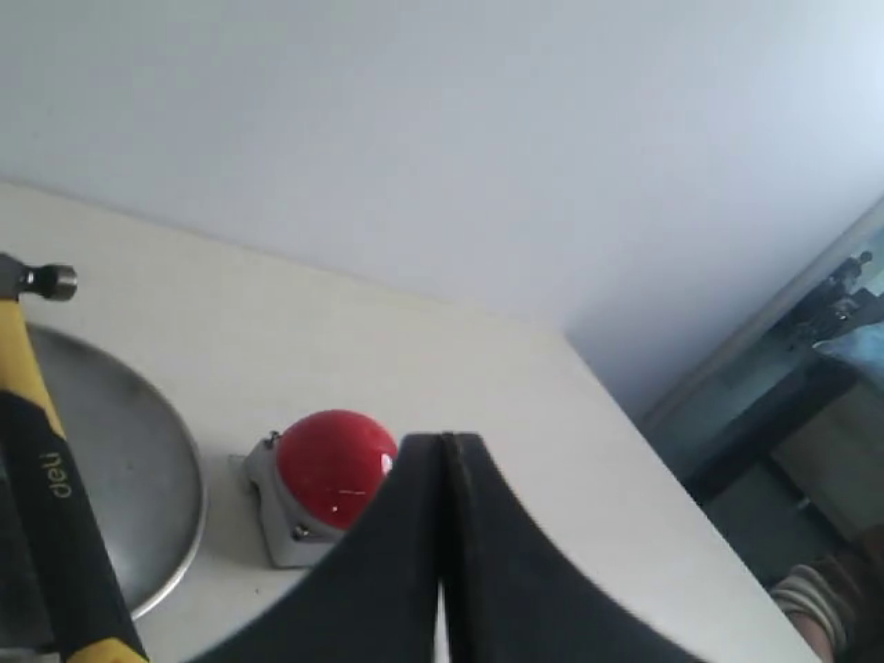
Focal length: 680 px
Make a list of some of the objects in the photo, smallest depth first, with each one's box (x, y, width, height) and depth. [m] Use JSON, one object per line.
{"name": "yellow and black hammer", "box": [0, 254, 146, 409], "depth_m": 0.284}
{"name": "gray metal pan", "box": [0, 326, 207, 330], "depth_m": 0.401}
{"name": "red push button", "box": [276, 410, 122, 119], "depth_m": 0.419}

